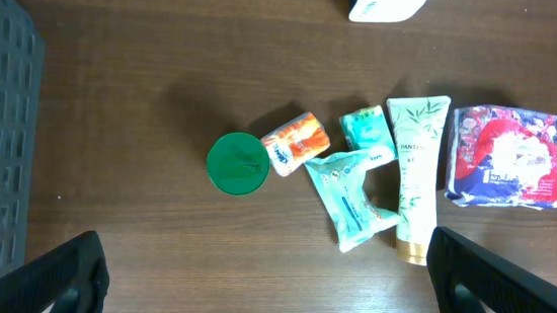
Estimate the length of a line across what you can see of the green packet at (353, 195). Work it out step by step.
True size: about 11.0 cm
Edges: (336, 153), (371, 236)
Apparent size = sqrt((371 - 336)^2 + (236 - 153)^2) = 90 px
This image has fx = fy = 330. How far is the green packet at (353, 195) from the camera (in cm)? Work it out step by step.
Depth = focal length * true size / apparent size = 330 * 11.0 / 90 = 40.3 cm
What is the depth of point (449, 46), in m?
0.469
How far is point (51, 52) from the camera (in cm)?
39.9
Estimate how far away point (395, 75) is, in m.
0.456
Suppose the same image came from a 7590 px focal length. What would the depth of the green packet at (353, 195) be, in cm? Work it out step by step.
Depth = focal length * true size / apparent size = 7590 * 11.0 / 90 = 927.7 cm
